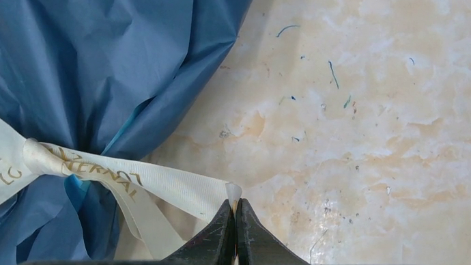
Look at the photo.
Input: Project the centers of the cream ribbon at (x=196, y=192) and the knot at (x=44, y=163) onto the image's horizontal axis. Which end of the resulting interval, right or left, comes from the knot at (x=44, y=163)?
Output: left
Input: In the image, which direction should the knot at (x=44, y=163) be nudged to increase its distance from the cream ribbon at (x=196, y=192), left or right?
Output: left
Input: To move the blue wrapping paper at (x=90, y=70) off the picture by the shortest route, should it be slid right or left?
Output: left
